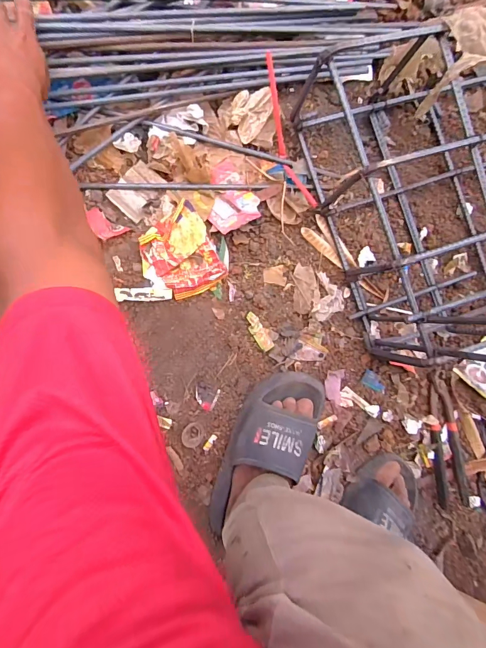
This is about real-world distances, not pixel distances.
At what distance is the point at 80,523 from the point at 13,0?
58.5cm

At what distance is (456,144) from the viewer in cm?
44.3

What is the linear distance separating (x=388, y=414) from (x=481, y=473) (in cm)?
20.9

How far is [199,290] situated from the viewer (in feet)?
1.825

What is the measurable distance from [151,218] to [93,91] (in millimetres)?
186

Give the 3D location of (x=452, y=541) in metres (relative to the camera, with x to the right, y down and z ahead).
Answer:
(0.367, 0.381, 0.659)

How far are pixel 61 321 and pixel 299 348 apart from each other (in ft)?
1.412

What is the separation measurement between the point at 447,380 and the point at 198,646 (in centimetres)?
61.6

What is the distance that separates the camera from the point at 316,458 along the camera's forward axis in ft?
1.969

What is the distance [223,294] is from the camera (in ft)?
1.868

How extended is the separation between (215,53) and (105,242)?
0.320m

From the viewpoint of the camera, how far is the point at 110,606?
133 millimetres

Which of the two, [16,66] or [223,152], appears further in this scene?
[223,152]

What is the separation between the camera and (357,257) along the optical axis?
1.957 ft

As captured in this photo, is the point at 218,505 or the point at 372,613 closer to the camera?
the point at 372,613

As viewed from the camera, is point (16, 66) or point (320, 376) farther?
point (320, 376)

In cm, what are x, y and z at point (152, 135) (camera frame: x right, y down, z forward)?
(-13.1, -27.1, 54.2)

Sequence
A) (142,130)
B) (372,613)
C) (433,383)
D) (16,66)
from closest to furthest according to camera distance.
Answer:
(372,613)
(16,66)
(142,130)
(433,383)

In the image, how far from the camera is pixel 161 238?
52.7 centimetres

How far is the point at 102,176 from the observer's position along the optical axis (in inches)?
21.58

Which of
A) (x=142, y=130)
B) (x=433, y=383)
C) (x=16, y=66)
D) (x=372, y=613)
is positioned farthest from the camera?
(x=433, y=383)

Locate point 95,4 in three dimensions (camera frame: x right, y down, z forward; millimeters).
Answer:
(-206, -447, 525)

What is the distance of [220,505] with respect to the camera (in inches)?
22.68
